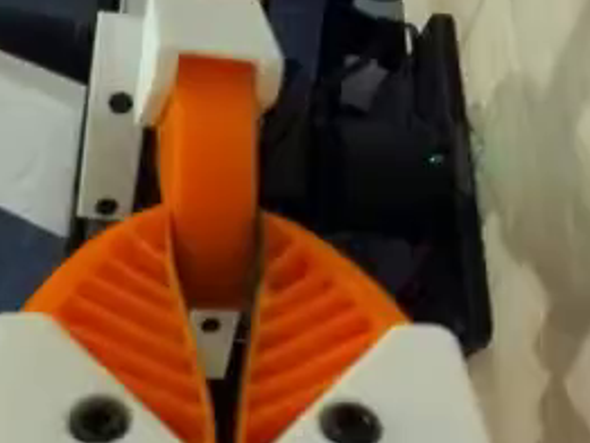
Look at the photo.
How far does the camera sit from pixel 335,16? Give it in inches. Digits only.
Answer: 30.9
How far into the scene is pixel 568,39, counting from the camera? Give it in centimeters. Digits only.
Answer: 36.4
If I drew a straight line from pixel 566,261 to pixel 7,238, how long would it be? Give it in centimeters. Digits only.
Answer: 202.2
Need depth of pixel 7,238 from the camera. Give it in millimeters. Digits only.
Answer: 2168
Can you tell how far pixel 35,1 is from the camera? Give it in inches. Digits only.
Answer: 94.5
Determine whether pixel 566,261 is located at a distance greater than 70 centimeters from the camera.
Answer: no
